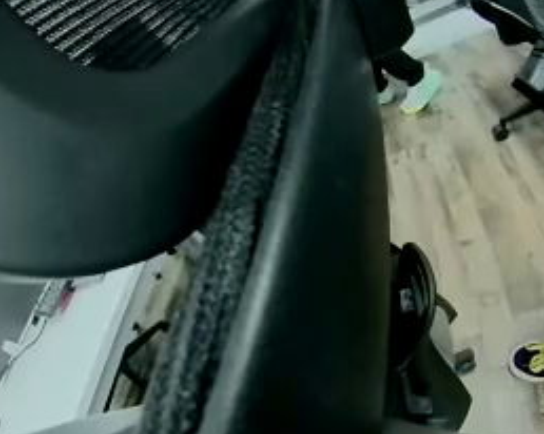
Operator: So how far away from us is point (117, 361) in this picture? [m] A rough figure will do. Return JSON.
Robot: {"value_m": 0.55}
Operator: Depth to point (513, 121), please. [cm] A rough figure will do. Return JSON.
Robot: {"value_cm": 120}
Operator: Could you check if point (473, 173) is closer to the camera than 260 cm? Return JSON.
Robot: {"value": true}
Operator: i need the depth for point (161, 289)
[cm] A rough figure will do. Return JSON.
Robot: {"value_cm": 199}
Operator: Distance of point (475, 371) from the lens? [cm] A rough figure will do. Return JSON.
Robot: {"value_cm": 78}
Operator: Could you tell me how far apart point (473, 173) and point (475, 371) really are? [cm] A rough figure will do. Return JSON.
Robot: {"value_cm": 75}
